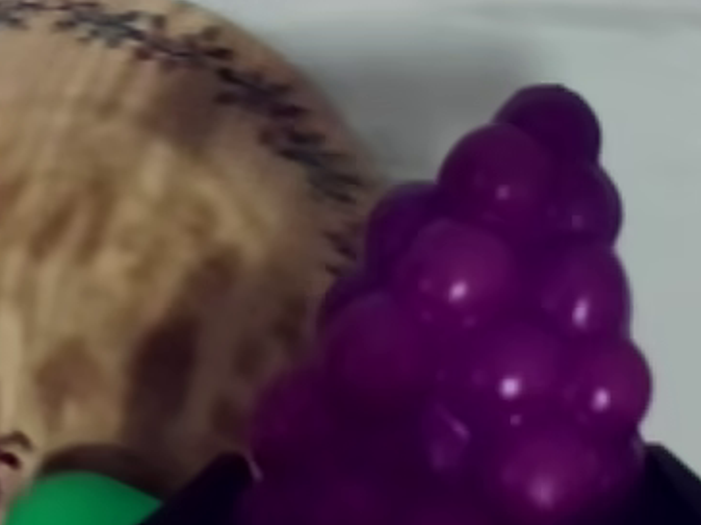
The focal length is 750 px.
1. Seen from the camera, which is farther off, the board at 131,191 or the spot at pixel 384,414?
board at 131,191
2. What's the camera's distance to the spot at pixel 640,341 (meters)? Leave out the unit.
0.317
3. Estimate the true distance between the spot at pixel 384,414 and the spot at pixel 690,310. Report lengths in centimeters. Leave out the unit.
26.9
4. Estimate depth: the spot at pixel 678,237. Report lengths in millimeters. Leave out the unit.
322
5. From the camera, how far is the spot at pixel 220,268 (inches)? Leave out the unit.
11.3
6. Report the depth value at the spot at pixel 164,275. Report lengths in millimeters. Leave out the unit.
285
